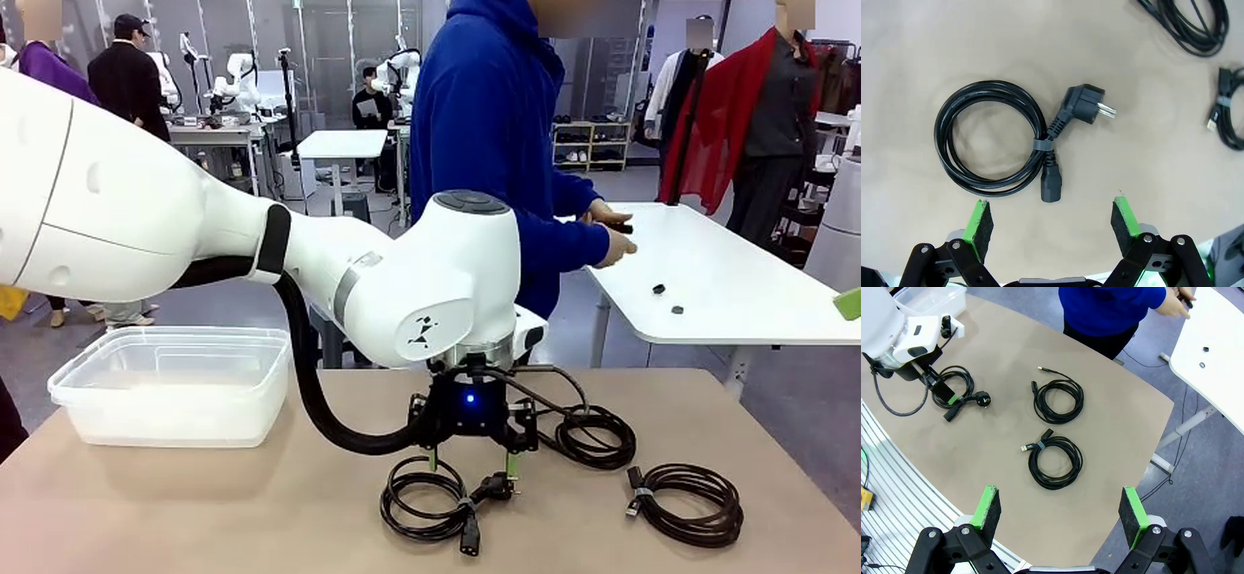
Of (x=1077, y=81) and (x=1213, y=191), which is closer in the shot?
(x=1077, y=81)

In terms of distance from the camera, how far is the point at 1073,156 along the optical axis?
24.5cm

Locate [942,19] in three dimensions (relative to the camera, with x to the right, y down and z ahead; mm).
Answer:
(-126, -147, 197)

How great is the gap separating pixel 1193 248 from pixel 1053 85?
19.5cm

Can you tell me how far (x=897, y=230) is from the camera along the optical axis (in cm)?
26.7

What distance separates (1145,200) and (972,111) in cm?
24.3

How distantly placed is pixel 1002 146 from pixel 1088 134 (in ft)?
0.316

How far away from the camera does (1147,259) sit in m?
0.083

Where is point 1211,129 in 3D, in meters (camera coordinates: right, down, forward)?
(0.211, -0.024, 0.233)

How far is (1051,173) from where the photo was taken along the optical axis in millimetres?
228

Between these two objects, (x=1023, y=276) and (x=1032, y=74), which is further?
(x=1023, y=276)

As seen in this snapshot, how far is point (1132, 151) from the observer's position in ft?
0.810

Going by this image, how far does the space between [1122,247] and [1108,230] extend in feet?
0.583

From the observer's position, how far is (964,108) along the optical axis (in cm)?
21.7

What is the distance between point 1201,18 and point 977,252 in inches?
11.29

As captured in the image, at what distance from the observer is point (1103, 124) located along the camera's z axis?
0.777 feet

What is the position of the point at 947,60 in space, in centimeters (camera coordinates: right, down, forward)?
(-11.7, -9.8, 21.0)

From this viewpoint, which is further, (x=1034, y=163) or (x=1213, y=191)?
(x=1213, y=191)

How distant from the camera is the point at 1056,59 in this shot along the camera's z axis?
0.710ft

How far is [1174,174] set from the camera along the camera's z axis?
0.258 metres

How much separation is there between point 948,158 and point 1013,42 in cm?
14.3
